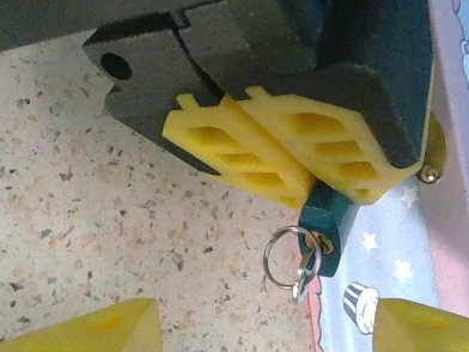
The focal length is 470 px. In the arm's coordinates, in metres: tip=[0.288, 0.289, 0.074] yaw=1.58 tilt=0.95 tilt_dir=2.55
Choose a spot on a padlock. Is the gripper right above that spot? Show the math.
Padlock: at (330, 210)
Spot straight below the gripper: (136, 309)
Error right in the picture ≈ 0.021 m
Error up in the picture ≈ 0.025 m
Picture right, in the arm's axes = (cos(yaw), sin(yaw)) = (cos(1.58), sin(1.58)) = (-0.009, 1.000)
Picture up, in the arm's axes = (-sin(yaw), cos(yaw)) = (-1.000, -0.009)
Move = error right × picture right + error up × picture up = 0.021 × (-0.009, 1.000) + 0.025 × (-1.000, -0.009) = (-0.025, 0.021) m
New position = tip + move = (0.288, 0.289) + (-0.025, 0.021) = (0.263, 0.310) m
Length of the move = √((-0.025)² + 0.021²) = 0.033 m
Lined up (within 0.02 m)? 0.033 ≥ 0.02, so no
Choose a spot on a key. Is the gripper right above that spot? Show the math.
Key: at (309, 243)
Spot straight below the gripper: (136, 309)
Error right in the picture ≈ 0.024 m
Error up in the picture ≈ 0.018 m
Picture right, in the arm's axes = (cos(yaw), sin(yaw)) = (cos(1.58), sin(1.58)) = (-0.009, 1.000)
Picture up, in the arm's axes = (-sin(yaw), cos(yaw)) = (-1.000, -0.009)
Move = error right × picture right + error up × picture up = 0.024 × (-0.009, 1.000) + 0.018 × (-1.000, -0.009) = (-0.018, 0.024) m
New position = tip + move = (0.288, 0.289) + (-0.018, 0.024) = (0.270, 0.313) m
Length of the move = √((-0.018)² + 0.024²) = 0.030 m
Lined up (within 0.02 m)? 0.030 ≥ 0.02, so no
